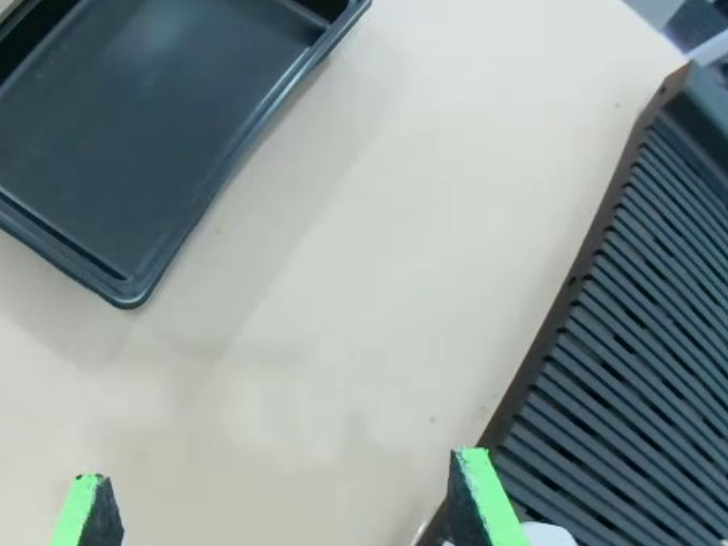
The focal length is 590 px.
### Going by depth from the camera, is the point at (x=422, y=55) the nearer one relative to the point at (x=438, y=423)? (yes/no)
no

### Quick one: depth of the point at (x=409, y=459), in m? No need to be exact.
0.25

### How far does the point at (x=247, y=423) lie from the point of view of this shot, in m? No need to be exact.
0.24

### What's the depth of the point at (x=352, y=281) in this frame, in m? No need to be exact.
0.26

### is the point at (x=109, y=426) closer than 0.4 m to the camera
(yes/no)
yes

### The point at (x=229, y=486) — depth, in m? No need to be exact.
0.23

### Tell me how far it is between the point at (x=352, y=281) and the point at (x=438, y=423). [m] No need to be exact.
0.08

